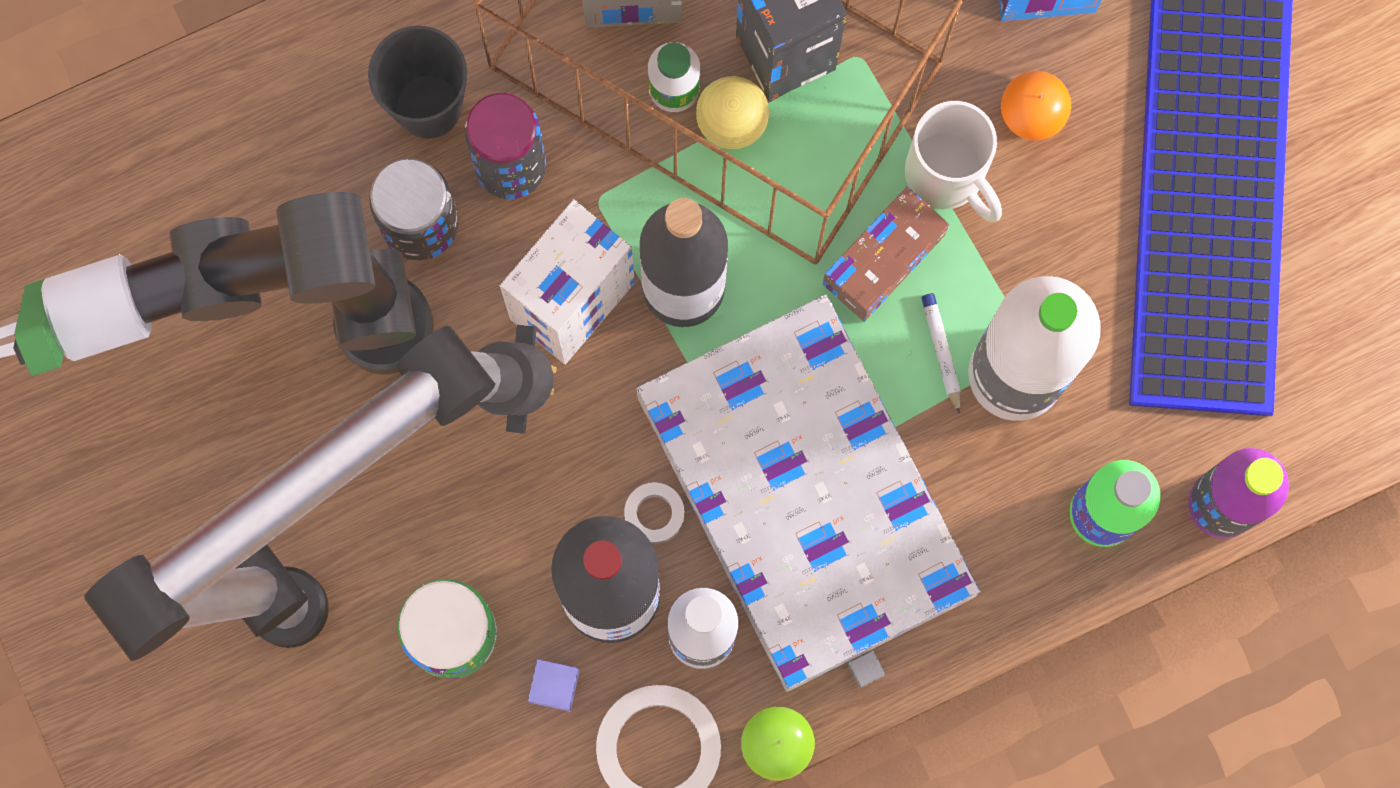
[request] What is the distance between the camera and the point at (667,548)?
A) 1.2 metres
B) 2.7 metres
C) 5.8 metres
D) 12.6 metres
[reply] B
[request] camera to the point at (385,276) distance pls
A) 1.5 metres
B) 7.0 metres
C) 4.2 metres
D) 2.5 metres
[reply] D
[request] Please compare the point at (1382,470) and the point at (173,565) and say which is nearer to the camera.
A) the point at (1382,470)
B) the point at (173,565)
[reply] B
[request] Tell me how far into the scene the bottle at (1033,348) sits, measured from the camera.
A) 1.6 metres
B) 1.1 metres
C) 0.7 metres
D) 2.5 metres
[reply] D
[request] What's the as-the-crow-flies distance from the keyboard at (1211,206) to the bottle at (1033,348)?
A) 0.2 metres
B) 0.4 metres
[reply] B
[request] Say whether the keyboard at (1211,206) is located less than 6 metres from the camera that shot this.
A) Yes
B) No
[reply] A
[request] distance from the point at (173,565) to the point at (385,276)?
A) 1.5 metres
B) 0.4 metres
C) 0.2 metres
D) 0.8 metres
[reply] B
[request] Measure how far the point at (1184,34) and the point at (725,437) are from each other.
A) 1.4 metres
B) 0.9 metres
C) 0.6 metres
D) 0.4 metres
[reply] C
